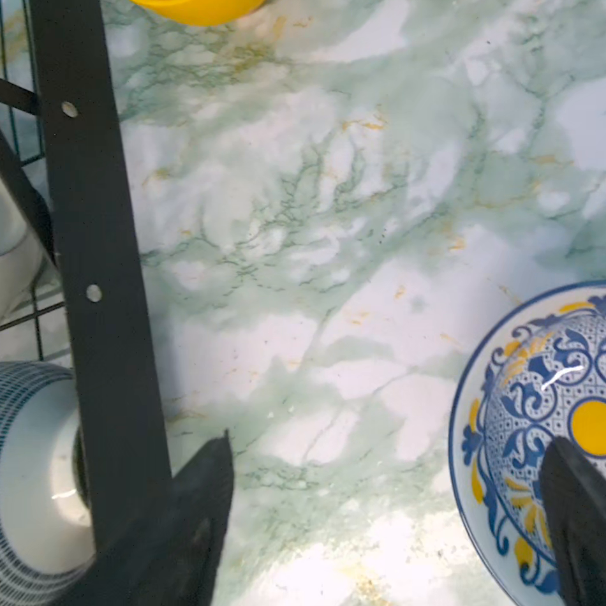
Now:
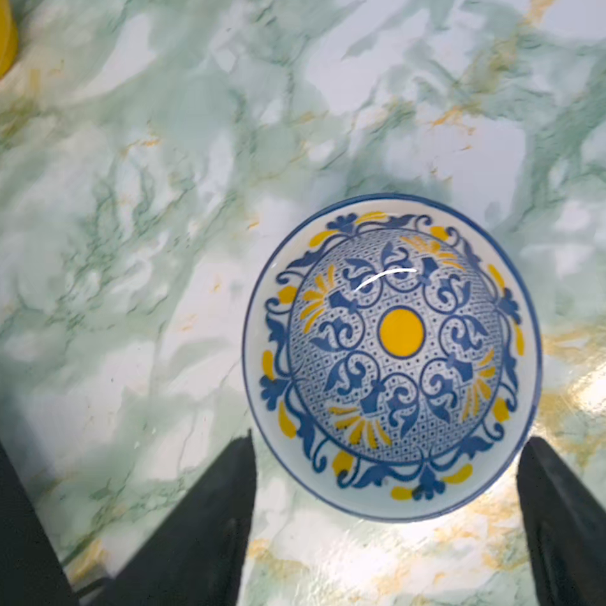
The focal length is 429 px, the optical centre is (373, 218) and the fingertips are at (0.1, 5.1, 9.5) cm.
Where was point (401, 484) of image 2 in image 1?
out of view
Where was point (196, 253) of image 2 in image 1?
[387, 252]
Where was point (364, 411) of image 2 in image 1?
[535, 495]
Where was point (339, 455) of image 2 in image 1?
[518, 542]
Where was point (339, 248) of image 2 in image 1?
[574, 319]
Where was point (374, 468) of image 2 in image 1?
[554, 573]
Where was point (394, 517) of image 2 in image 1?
out of view
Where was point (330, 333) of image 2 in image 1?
[517, 396]
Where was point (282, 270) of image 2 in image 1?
[521, 324]
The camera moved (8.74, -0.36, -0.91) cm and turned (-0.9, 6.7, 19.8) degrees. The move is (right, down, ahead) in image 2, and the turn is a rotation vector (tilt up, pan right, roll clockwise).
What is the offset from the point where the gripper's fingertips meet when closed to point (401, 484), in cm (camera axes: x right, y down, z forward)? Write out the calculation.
Match in image 1: out of view, so can't triangulate
Estimated depth ≈ 17.5 cm
Right of the camera ≈ 1.1 cm
Down from the camera ≈ 10.2 cm
From the fingertips = (right, down, depth) - fingertips = (1.1, 10.2, 17.5) - (0.1, 5.1, 9.5) = (1.0, 5.1, 8.0) cm
Between the fingers? no
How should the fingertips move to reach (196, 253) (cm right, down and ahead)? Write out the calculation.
Match in image 1: (387, 252)
Lens distortion: small
Corrected for the turn = (387, 252) rotated by (0.9, -6.7, -19.8) degrees = (347, 247)
Disparity in x = 347 - 196 = 151 px
Pixels from centre = 347 - 373 = -26 px
Depth = (focal length * move right - pixels from centre * move ahead) / disparity = (429 * 8.74 - (-26) * (-0.91)) / 151 = (3749.46 - 23.66) / 151 = 3725.8 / 151 = 24.7 cm
Right of the camera ≈ -10.3 cm
Down from the camera ≈ 1.9 cm
From the fingertips = (right, down, depth) - fingertips = (-10.3, 1.9, 24.7) - (0.1, 5.1, 9.5) = (-10.4, -3.2, 15.2) cm
Between the fingers? no
